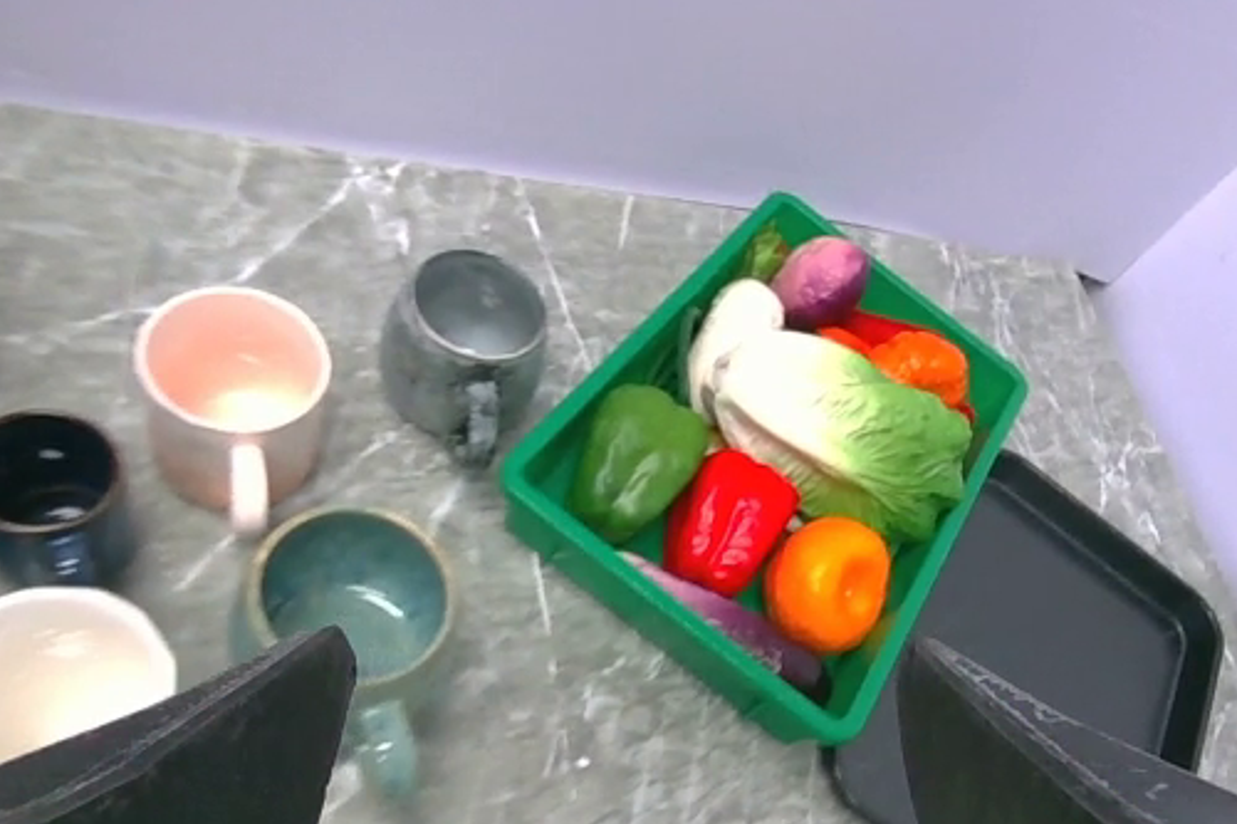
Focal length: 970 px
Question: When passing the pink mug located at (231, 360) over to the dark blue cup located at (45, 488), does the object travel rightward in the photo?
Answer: No.

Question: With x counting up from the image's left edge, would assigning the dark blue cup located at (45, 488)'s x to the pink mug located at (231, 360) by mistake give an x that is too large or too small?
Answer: Too small.

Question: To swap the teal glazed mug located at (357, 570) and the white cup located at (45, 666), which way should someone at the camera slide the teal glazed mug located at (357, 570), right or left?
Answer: Left.

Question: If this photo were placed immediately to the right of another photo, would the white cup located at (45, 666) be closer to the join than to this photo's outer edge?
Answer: Yes.

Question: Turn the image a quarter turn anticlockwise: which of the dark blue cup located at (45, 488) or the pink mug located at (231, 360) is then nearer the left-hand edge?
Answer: The pink mug.

